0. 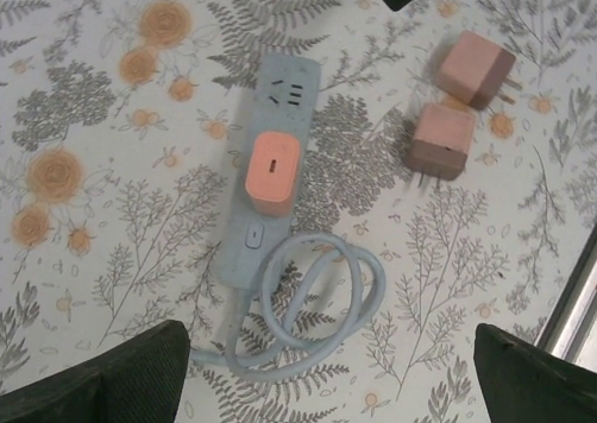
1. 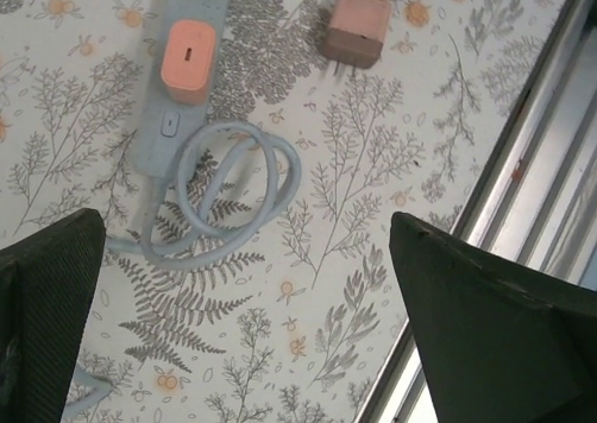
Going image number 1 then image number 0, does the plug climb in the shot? no
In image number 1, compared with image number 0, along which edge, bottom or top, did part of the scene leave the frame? top
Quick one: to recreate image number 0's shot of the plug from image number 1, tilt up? yes
